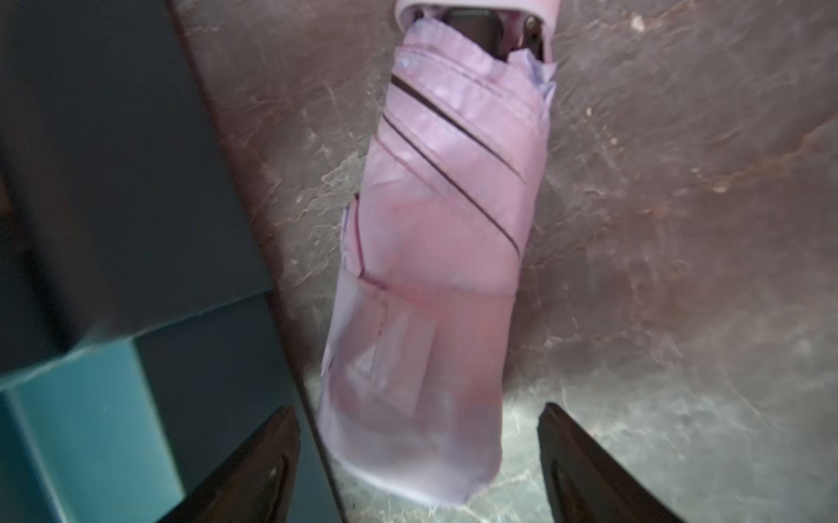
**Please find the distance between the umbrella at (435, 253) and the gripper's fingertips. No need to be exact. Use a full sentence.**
The separation between the fingertips and the umbrella at (435, 253) measures 0.05 m.

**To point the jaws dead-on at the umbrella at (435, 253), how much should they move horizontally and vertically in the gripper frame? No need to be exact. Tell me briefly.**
It's 0.01 m to the right and 0.05 m up.

